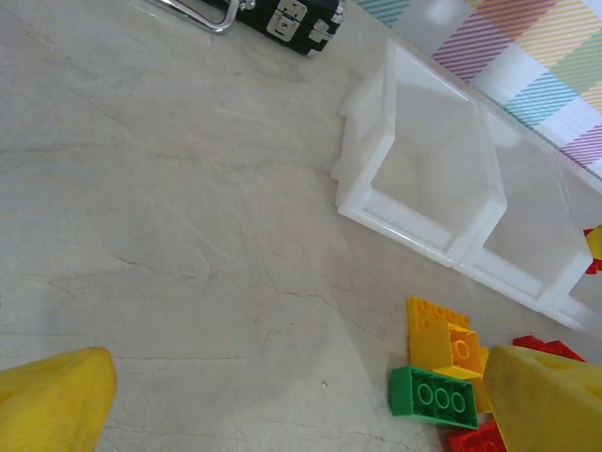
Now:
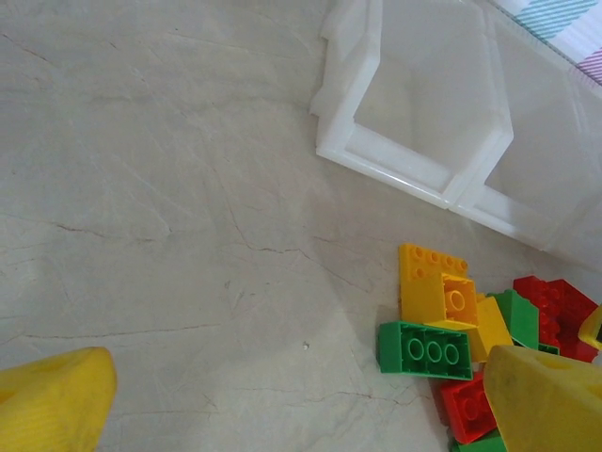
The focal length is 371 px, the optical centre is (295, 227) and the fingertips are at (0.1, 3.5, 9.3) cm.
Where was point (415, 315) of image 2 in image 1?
[424, 362]
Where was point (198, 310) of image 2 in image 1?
[231, 342]
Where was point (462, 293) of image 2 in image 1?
[466, 343]
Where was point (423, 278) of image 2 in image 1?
[430, 328]
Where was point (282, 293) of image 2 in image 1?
[304, 333]
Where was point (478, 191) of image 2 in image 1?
[477, 253]
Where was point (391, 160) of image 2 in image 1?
[402, 221]
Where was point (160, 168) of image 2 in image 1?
[205, 216]
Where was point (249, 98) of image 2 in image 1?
[280, 162]
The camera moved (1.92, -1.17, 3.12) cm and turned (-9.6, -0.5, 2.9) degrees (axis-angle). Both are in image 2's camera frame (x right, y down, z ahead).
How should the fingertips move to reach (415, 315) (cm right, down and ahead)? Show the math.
Match in image 1: (424, 362)
Lens distortion: small
Corrected for the turn = (424, 362) rotated by (9.6, 0.5, -2.9) degrees = (427, 289)
Disparity in y = 289 - 315 = -26 px
Pixels from centre = 289 - 227 = 62 px
Depth = (focal length × move down - pixels from centre × move ahead) / disparity = (371 × (-1.17) - 62 × 3.12) / (-26) = (-434.07 - 193.44) / (-26) = -627.51 / (-26) = 24.1 cm
Right of the camera = (x - centre x) × depth / focal length = (415 - 295) × 24.1 / 371 = 7.8 cm
Down from the camera = (y - centre y) × depth / focal length = (315 - 227) × 24.1 / 371 = 5.7 cm
From the fingertips = (right, down, depth) - fingertips = (7.8, 5.7, 24.1) - (0.1, 3.5, 9.3) = (7.7, 2.2, 14.8) cm
Would closing now pinch that exact spot? no
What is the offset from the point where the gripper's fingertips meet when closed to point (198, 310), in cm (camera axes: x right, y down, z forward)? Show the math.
Match in image 1: (231, 342)
Lens distortion: small
Corrected for the turn = (231, 342) rotated by (9.6, 0.5, -2.9) degrees = (241, 279)
Disparity in x = 241 - 198 = 43 px
Pixels from centre = 241 - 295 = -54 px
Depth = (focal length × move right - pixels from centre × move ahead) / disparity = (371 × 1.92 - (-54) × 3.12) / 43 = (712.32 - (-168.48)) / 43 = 880.8 / 43 = 20.5 cm
Right of the camera = (x - centre x) × depth / focal length = (198 - 295) × 20.5 / 371 = -5.4 cm
Down from the camera = (y - centre y) × depth / focal length = (310 - 227) × 20.5 / 371 = 4.6 cm
From the fingertips = (right, down, depth) - fingertips = (-5.4, 4.6, 20.5) - (0.1, 3.5, 9.3) = (-5.5, 1.1, 11.2) cm
Would closing now pinch that exact spot? no
